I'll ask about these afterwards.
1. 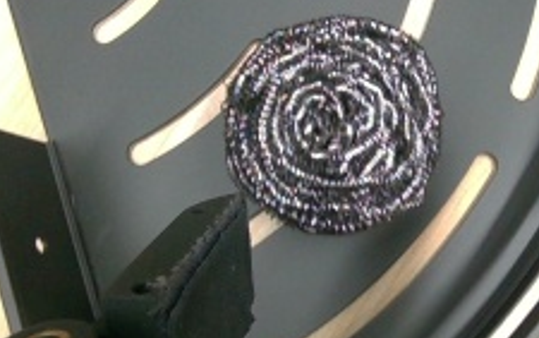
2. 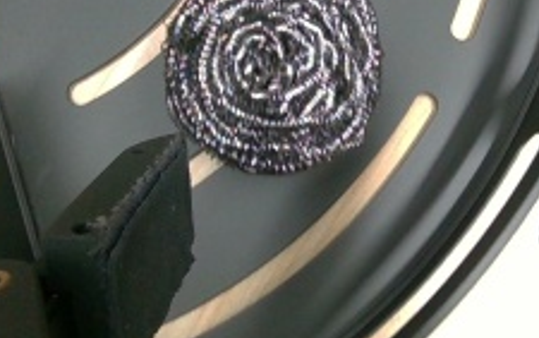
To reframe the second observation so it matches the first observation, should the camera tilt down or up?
Up.
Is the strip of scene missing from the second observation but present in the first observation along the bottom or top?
Top.
